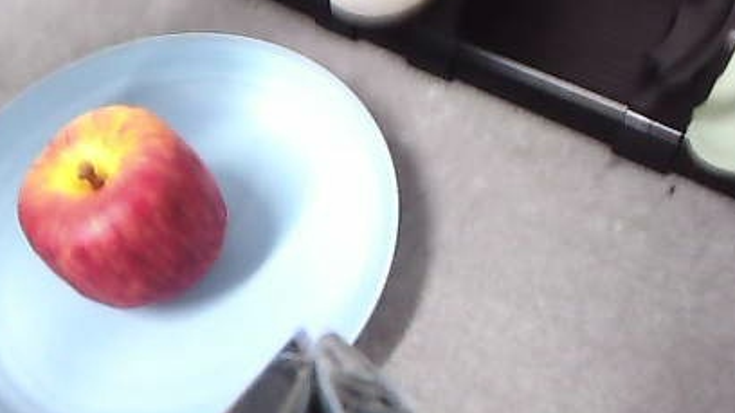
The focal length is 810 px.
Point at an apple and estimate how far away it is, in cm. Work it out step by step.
Location: (123, 211)
Edges: (52, 138), (196, 282)
Span in the image = sqrt((196 - 52)**2 + (282 - 138)**2) = 204 px
Physical span ~ 7.6 cm
Depth = focal length * physical span / span in the image = 810 * 7.6 / 204 = 30.2 cm
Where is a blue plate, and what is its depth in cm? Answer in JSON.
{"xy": [71, 383], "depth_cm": 31.2}
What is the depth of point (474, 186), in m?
0.341
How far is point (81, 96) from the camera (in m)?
0.379
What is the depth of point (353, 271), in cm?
31.5
